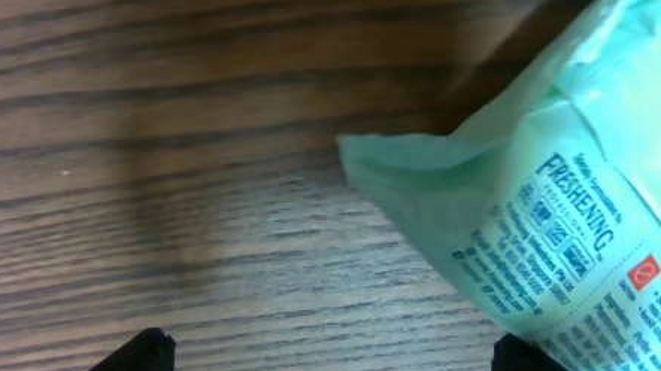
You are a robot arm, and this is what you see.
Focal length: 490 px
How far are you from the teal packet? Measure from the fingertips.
5.7 cm

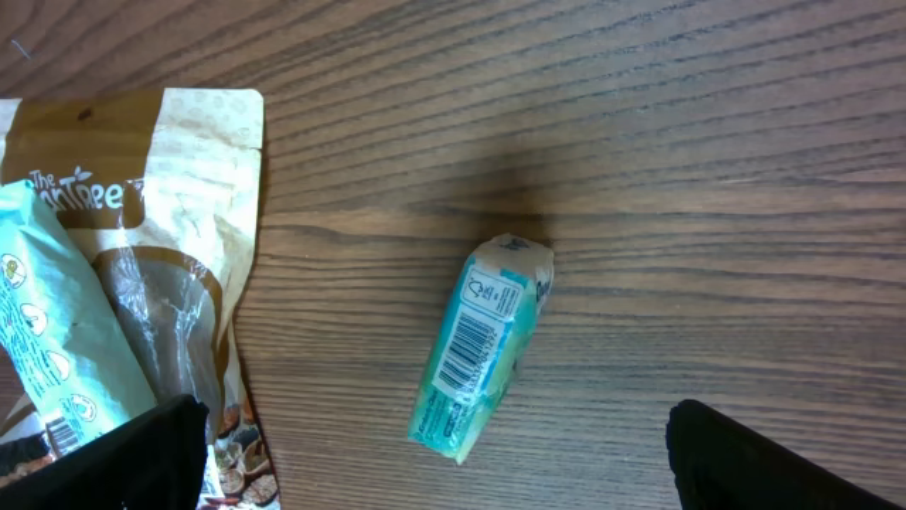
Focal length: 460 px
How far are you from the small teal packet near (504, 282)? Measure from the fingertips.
5.5 cm

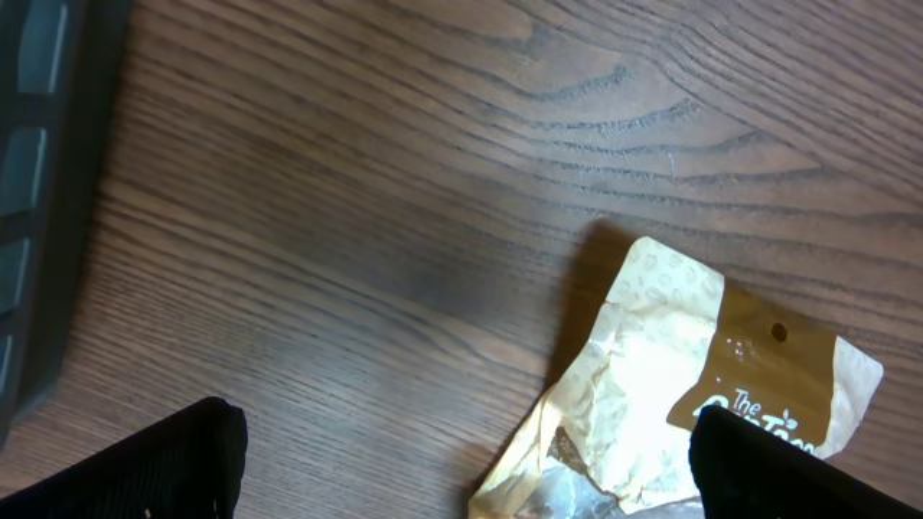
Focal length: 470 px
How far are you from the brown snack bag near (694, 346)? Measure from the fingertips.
11.6 cm

